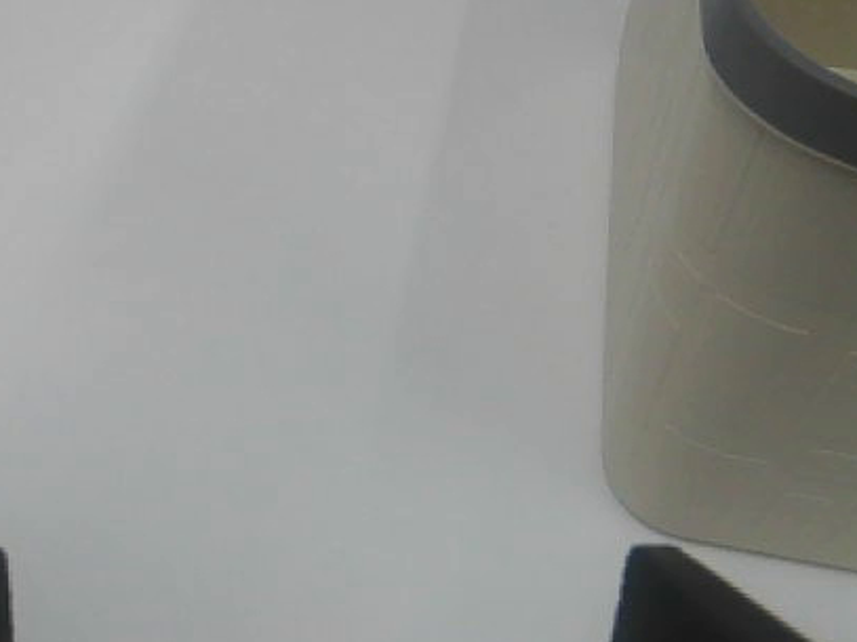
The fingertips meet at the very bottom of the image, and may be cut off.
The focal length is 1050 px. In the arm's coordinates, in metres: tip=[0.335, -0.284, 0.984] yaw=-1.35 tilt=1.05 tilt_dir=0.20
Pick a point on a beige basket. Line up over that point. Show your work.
Beige basket: at (775, 346)
Spot straight below the gripper: below the picture
Error right in the picture ≈ 0.136 m
Error up in the picture ≈ 0.132 m
Picture right, in the arm's axes = (cos(yaw), sin(yaw)) = (cos(-1.35), sin(-1.35)) = (0.219, -0.976)
Picture up, in the arm's axes = (-sin(yaw), cos(yaw)) = (0.976, 0.219)
Move = error right × picture right + error up × picture up = 0.136 × (0.219, -0.976) + 0.132 × (0.976, 0.219) = (0.159, -0.104) m
New position = tip + move = (0.335, -0.284) + (0.159, -0.104) = (0.494, -0.388) m
Length of the move = √(0.159² + (-0.104)²) = 0.190 m
Already lined up (within 0.02 m)? 0.190 ≥ 0.02, so no
